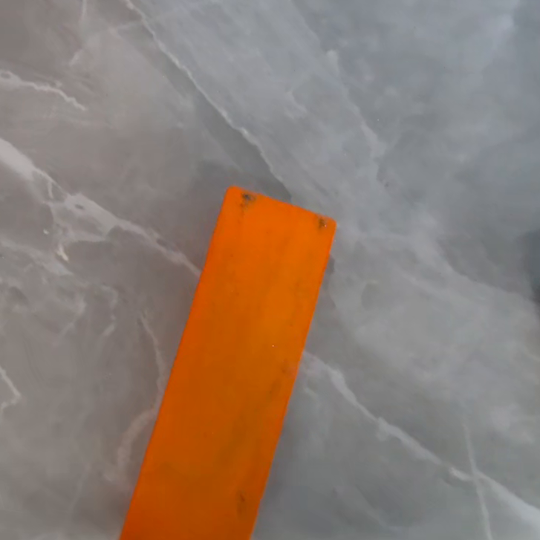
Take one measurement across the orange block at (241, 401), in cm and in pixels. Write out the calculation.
Physical span ≈ 2.8 cm
Endpoints: (169, 379), (284, 415)
Span in the image = √((284 − 169)² + (415 − 379)²) = 121 px
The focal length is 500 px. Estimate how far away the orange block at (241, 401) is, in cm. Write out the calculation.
Depth = focal length × physical span / span in the image = 500 × 2.8 / 121 = 11.6 cm
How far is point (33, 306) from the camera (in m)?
0.136
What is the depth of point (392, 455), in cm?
13.0
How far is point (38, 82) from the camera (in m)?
0.144
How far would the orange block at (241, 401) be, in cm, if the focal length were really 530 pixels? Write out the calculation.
Depth = focal length × physical span / span in the image = 530 × 2.8 / 121 = 12.3 cm
